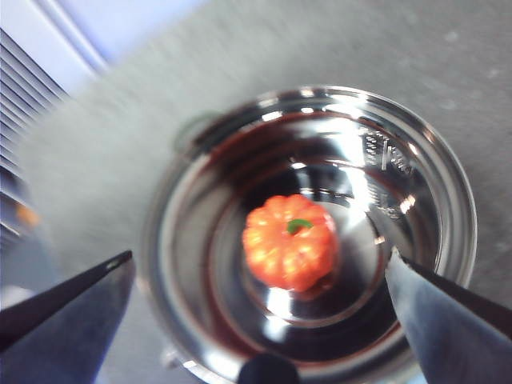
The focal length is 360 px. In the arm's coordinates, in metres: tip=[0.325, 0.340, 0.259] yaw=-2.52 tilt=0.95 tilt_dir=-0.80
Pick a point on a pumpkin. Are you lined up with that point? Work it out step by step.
Pumpkin: pixel (290, 239)
Going straight down, the gripper lands at: (310, 350)
Gap right in the image: about -0.005 m
Gap up in the image: about 0.071 m
Image right, in the arm's axes = (cos(yaw), sin(yaw)) = (cos(-2.52), sin(-2.52)) = (-0.813, -0.582)
Image up, in the arm's axes = (-sin(yaw), cos(yaw)) = (0.582, -0.813)
Move = gap right * image right + gap up * image up = -0.005 * (-0.813, -0.582) + 0.071 * (0.582, -0.813) = (0.045, -0.055) m
Goal = tip + move = (0.325, 0.340) + (0.045, -0.055) = (0.370, 0.285) m
Length of the move = sqrt(0.045^2 + (-0.055)^2) = 0.071 m
Lined up (within 0.02 m)? 0.071 >= 0.02, so no
